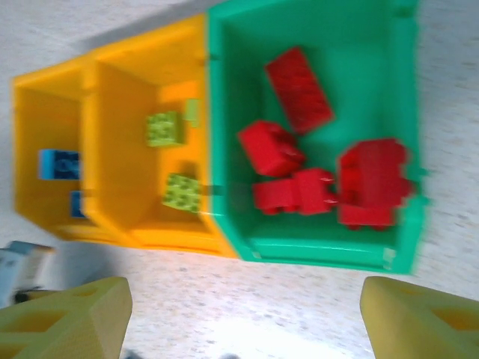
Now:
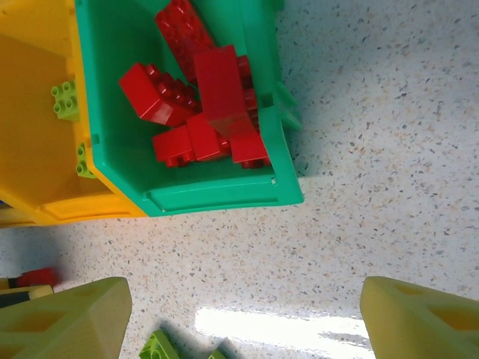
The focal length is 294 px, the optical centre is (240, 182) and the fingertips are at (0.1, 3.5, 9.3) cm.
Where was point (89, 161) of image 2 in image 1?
[205, 208]
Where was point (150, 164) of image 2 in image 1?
[251, 211]
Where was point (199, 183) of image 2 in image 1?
[306, 241]
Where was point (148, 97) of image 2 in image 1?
[268, 154]
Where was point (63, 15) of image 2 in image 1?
[176, 56]
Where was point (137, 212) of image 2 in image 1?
[231, 254]
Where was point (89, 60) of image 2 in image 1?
[217, 113]
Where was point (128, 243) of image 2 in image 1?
[202, 274]
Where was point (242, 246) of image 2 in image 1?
[327, 298]
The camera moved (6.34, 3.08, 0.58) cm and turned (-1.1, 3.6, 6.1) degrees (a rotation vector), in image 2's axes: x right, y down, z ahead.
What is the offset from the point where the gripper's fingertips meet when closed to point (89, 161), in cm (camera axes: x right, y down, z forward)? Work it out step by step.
In image 1: (205, 208)
Lens distortion: small
Without the rotation = (205, 208) rotated by (1.1, -3.6, -6.1) degrees = (189, 207)
Shift in x = 189 - 89 = 100 px
Pixels from centre = 189 - 240 = -51 px
Depth = (focal length * move right - pixels from centre * move ahead) / shift = (294 * 6.34 - (-51) * 0.58) / 100 = (1863.96 - (-29.58)) / 100 = 1893.54 / 100 = 18.9 cm
Right of the camera = (x - centre x) * depth / focal length = (89 - 240) * 18.9 / 294 = -9.7 cm
Down from the camera = (y - centre y) * depth / focal length = (161 - 182) * 18.9 / 294 = -1.3 cm
From the fingertips = (right, down, depth) - fingertips = (-9.7, -1.3, 18.9) - (0.1, 3.5, 9.3) = (-9.8, -4.8, 9.6) cm
If I closed now, would that point be between the fingertips? no
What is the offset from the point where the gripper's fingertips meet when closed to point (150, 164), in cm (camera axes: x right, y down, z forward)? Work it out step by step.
In image 1: (251, 211)
Lens distortion: small
Without the rotation = (251, 211) rotated by (1.1, -3.6, -6.1) degrees = (235, 205)
Shift in x = 235 - 150 = 85 px
Pixels from centre = 235 - 240 = -5 px
Depth = (focal length * move right - pixels from centre * move ahead) / shift = (294 * 6.34 - (-5) * 0.58) / 85 = (1863.96 - (-2.9)) / 85 = 1866.86 / 85 = 22.0 cm
Right of the camera = (x - centre x) * depth / focal length = (150 - 240) * 22.0 / 294 = -6.7 cm
Down from the camera = (y - centre y) * depth / focal length = (164 - 182) * 22.0 / 294 = -1.3 cm
From the fingertips = (right, down, depth) - fingertips = (-6.7, -1.3, 22.0) - (0.1, 3.5, 9.3) = (-6.8, -4.8, 12.7) cm
If I closed now, would that point be between the fingertips? no
